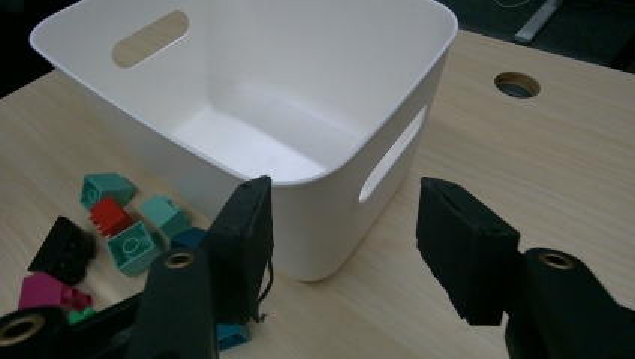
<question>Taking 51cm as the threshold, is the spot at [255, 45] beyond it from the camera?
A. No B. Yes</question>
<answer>A</answer>
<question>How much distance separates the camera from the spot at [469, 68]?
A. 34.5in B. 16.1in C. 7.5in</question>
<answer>B</answer>
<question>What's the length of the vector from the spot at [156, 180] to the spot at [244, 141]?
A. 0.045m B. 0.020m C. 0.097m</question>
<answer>C</answer>
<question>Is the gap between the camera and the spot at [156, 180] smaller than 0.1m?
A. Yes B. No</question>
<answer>B</answer>
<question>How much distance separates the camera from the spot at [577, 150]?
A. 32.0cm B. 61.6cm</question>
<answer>A</answer>
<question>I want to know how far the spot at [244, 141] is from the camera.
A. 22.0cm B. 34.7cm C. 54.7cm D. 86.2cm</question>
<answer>B</answer>
